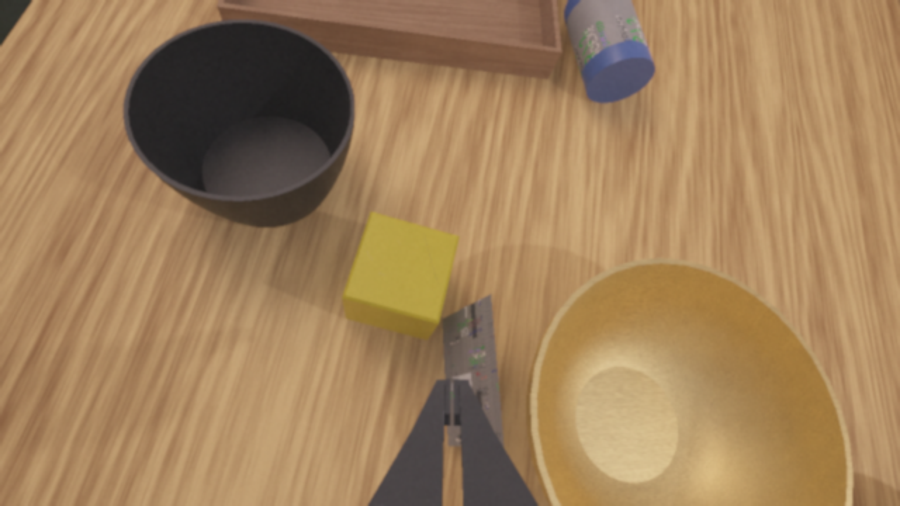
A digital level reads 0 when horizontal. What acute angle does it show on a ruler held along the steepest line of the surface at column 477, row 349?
about 74 degrees
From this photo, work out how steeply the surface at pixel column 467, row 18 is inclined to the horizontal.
about 0 degrees
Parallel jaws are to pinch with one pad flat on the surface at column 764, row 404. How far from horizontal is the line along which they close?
about 29 degrees
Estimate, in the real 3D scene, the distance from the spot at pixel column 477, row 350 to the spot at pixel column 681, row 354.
about 14 centimetres
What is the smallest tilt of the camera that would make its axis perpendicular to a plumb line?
about 67 degrees
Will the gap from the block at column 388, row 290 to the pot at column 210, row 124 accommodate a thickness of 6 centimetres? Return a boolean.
false
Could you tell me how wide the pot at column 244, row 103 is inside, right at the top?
about 11 centimetres
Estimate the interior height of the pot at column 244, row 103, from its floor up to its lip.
about 7 centimetres
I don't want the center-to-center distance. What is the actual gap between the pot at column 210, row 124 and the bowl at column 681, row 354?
about 14 centimetres
